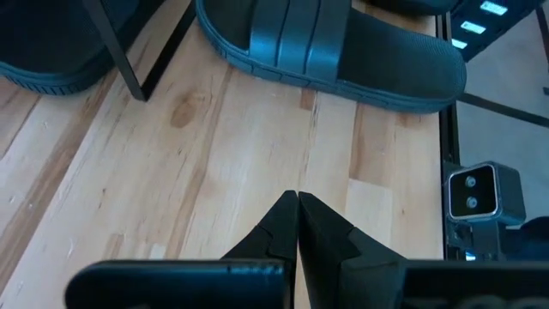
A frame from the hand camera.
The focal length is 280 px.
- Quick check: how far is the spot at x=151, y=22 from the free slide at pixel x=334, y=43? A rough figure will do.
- Approx. 177 millimeters.
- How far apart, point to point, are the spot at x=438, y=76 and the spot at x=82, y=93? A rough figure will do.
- Approx. 321 millimeters.
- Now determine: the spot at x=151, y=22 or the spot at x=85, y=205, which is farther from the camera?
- The spot at x=151, y=22.
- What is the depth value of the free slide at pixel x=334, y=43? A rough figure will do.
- Approx. 228 millimeters.
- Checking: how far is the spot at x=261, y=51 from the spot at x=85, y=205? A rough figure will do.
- Approx. 182 millimeters.
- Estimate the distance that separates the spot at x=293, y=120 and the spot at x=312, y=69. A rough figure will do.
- Approx. 48 millimeters.
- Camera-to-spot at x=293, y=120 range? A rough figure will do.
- Approx. 259 millimeters.
